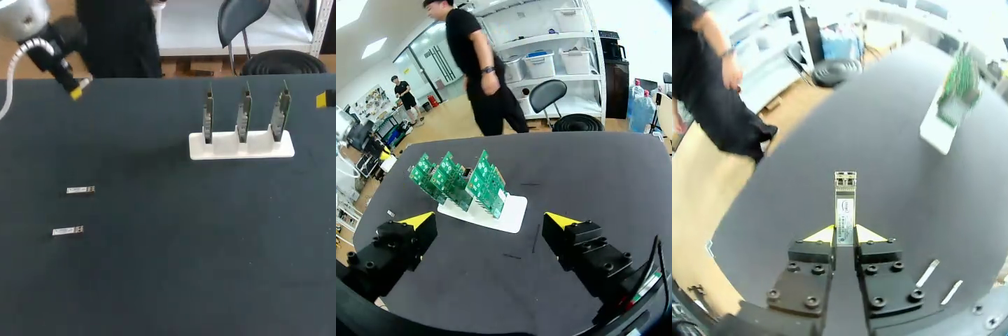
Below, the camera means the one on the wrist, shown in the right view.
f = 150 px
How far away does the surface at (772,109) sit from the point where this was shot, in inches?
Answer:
52.3 inches
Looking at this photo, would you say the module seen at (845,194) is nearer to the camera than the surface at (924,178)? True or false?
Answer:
true
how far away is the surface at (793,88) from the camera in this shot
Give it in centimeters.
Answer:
144.1 centimeters
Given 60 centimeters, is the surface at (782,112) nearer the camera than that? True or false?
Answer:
false
